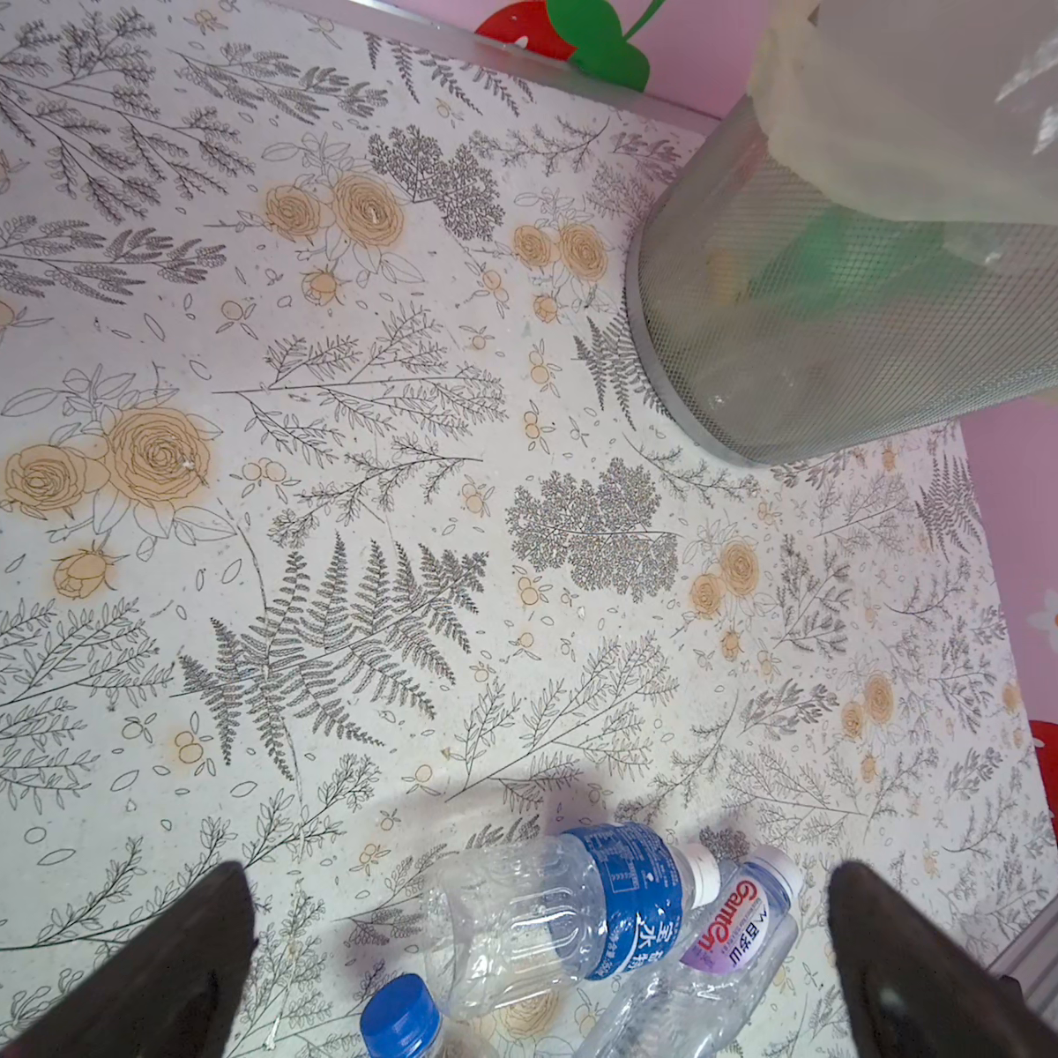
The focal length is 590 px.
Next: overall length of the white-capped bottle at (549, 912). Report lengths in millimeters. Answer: 158 millimeters
